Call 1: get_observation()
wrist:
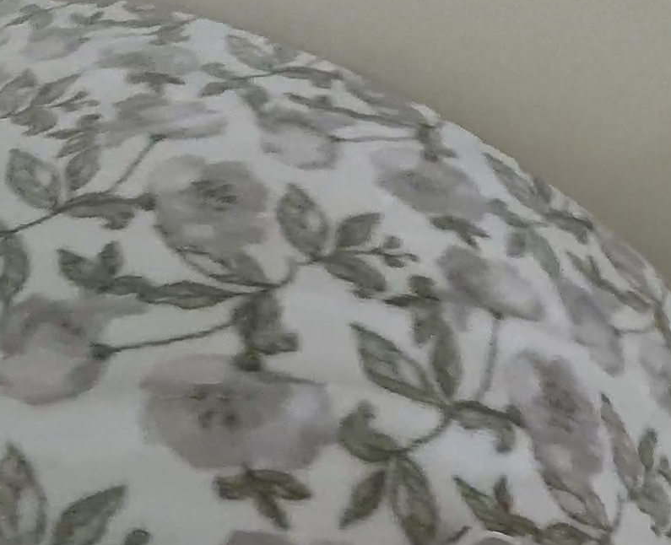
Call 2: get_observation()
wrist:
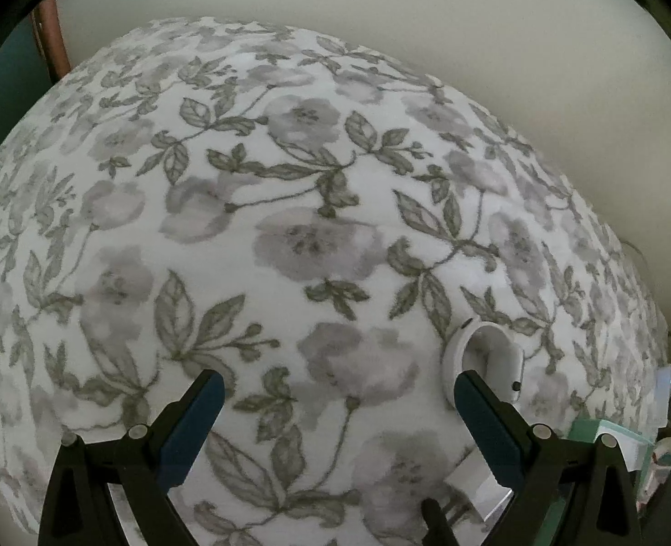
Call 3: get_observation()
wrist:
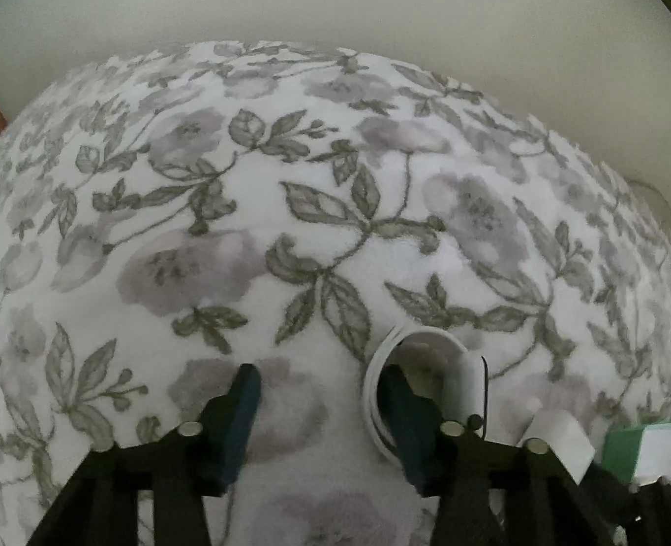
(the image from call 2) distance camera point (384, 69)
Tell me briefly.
About 0.261 meters.
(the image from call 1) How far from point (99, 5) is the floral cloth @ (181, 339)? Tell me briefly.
roughly 0.360 meters
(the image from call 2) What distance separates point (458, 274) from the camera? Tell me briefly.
Maybe 0.177 meters.
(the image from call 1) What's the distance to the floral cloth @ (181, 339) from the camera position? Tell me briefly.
It's 0.209 meters away.
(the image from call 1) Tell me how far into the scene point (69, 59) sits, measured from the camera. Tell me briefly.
Point (69, 59) sits about 0.325 meters away.
